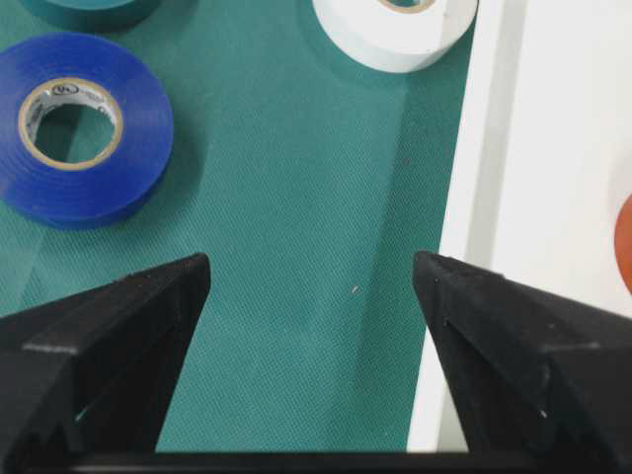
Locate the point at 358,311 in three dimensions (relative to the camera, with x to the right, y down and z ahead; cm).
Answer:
(2.0, 2.8, 27.1)

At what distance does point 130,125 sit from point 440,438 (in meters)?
0.176

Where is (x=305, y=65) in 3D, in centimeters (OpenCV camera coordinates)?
(-0.3, -8.1, 29.0)

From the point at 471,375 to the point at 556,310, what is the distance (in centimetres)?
2.7

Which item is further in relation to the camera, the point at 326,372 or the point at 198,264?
the point at 326,372

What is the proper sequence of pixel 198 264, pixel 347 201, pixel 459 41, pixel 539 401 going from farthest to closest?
1. pixel 459 41
2. pixel 347 201
3. pixel 198 264
4. pixel 539 401

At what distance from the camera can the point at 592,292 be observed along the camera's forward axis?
0.975 ft

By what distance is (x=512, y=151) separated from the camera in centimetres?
30.3

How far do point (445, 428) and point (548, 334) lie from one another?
0.185 m

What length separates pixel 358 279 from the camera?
0.274 meters

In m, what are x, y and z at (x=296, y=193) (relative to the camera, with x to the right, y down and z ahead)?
(-0.007, -0.023, 0.276)

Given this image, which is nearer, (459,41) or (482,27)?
(482,27)

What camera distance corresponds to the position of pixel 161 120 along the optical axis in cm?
24.9

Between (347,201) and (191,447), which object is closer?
(191,447)

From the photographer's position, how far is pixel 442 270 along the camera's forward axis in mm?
133

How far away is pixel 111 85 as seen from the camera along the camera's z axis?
0.811ft

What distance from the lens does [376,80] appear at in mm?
297

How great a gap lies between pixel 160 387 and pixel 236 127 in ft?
0.556

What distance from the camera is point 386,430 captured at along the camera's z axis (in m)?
0.264

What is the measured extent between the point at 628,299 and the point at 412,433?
14.1 centimetres

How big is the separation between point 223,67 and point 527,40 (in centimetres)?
15.3

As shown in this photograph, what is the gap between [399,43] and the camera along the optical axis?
28.3 centimetres

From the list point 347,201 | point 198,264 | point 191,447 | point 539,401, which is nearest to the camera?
point 539,401
